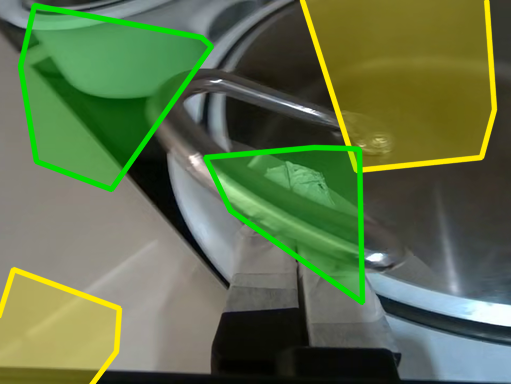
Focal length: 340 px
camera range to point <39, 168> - 0.408 m.
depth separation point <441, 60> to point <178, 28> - 0.060 m.
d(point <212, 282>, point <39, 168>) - 0.286 m.
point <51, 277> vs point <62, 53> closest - Point <51, 277>.
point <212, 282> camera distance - 0.265 m.
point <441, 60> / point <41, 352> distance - 0.433 m.
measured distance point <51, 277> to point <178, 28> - 0.290 m.
